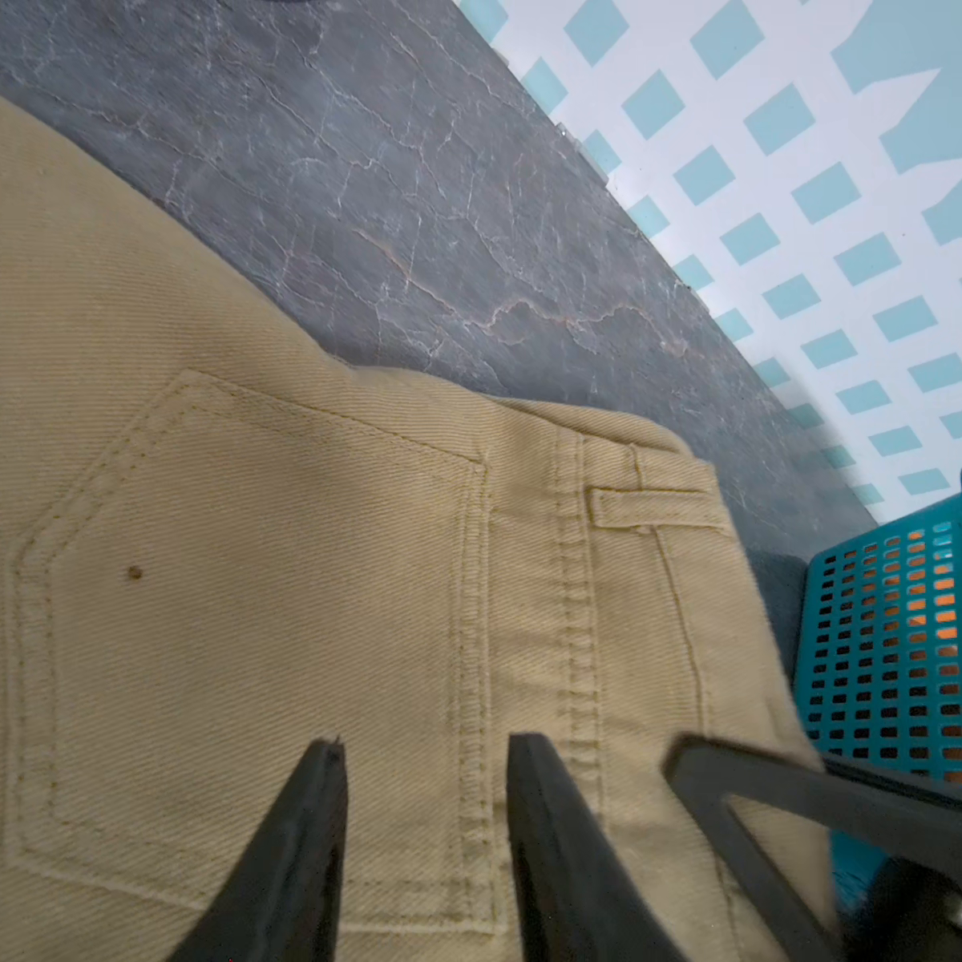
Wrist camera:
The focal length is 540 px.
In its own frame, the gripper should go toward the cloth at (56, 549) by 9.4 cm to the left and 0.8 cm up.
Laterally, the teal basket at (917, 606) lies away from the gripper tips by 28.7 cm to the right.
